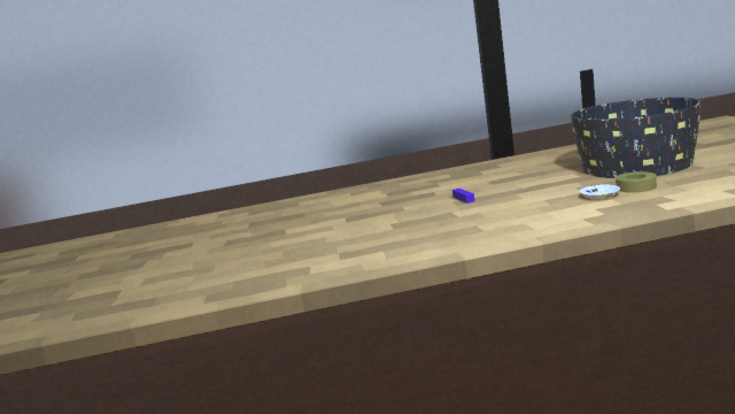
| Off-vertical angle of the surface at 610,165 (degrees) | 10 |
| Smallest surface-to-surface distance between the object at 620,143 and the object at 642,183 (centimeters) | 2.8 |
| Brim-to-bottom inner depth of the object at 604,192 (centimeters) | 0.8 |
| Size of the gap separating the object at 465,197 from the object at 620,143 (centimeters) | 22.9 |
